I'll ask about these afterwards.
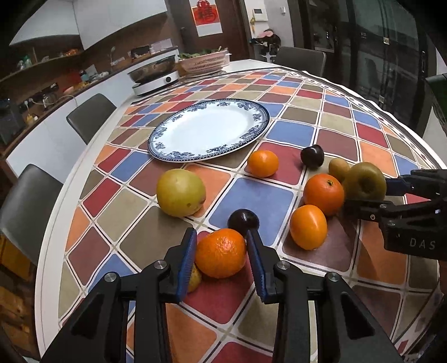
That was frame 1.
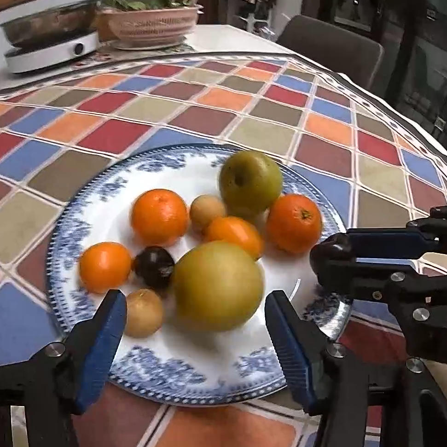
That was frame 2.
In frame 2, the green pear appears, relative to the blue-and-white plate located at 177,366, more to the right.
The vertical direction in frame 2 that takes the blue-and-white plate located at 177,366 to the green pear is up.
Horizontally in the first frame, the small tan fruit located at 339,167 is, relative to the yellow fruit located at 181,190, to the right.
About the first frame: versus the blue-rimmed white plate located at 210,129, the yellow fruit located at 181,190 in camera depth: closer
